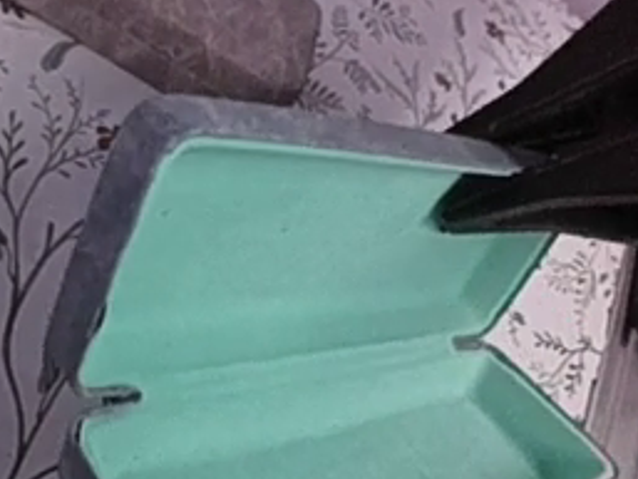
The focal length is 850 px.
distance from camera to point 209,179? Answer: 15.6 centimetres
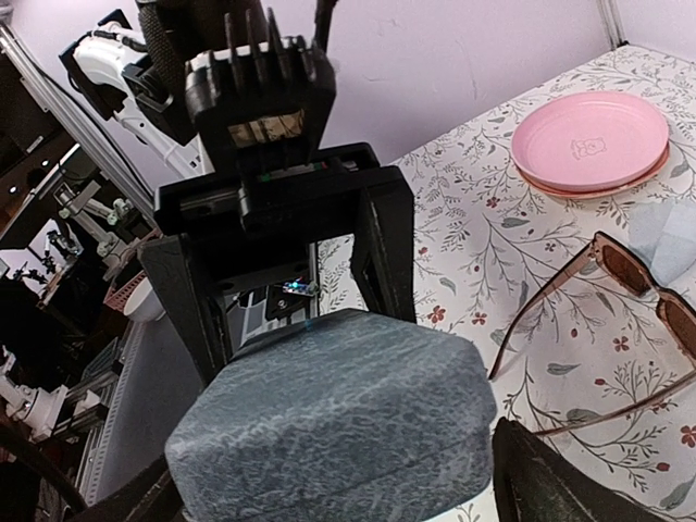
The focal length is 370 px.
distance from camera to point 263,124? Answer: 8.7 centimetres
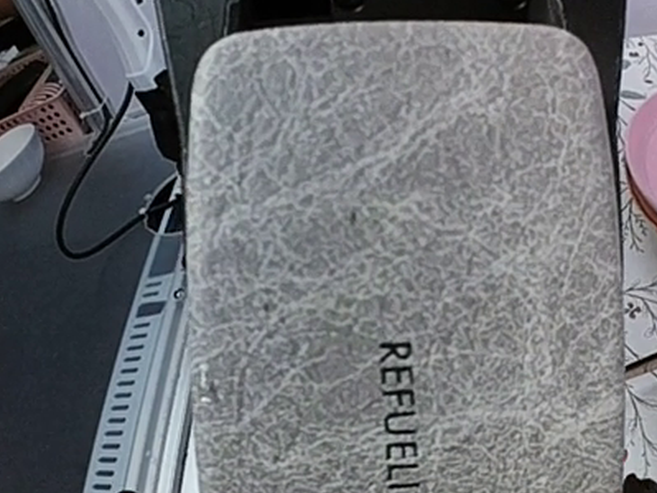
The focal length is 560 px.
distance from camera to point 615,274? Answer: 7.4 centimetres
